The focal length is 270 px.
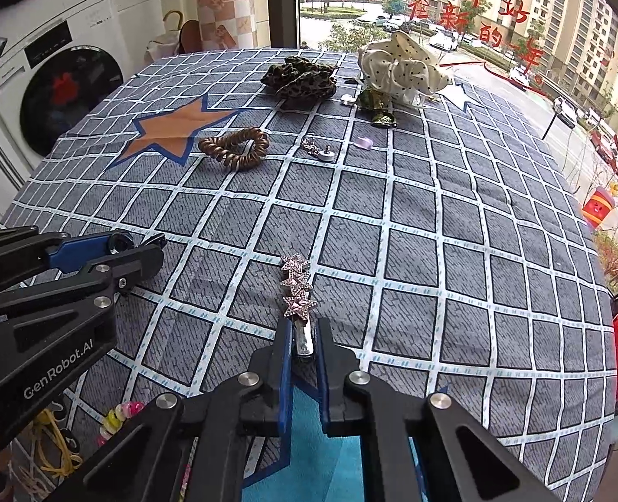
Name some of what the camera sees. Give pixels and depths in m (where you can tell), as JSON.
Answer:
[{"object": "checked cloth", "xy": [438, 242], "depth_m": 0.165}, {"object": "star hair clip", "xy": [296, 294], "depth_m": 0.140}, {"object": "bead bracelet", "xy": [121, 413]}]

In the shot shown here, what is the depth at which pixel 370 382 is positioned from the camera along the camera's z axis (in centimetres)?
7.1

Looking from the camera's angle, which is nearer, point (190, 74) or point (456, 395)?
point (456, 395)

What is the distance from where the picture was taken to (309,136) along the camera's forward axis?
8.71 inches

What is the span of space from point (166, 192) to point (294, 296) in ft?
0.442

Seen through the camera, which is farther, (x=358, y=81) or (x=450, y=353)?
(x=358, y=81)

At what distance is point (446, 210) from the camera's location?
178 mm

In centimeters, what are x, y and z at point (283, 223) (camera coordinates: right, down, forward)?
(-1.6, -1.7, 17.0)

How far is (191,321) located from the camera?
133mm

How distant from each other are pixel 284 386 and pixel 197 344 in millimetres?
75

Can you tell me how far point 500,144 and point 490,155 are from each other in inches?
1.95

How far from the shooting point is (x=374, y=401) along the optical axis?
0.205 ft

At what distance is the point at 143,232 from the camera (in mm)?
166

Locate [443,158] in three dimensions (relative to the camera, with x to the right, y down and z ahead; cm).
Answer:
(12.5, -8.7, 21.5)

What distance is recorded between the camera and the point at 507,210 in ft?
0.601

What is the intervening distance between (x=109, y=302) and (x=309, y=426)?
0.102 metres

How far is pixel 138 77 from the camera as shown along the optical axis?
0.363 metres
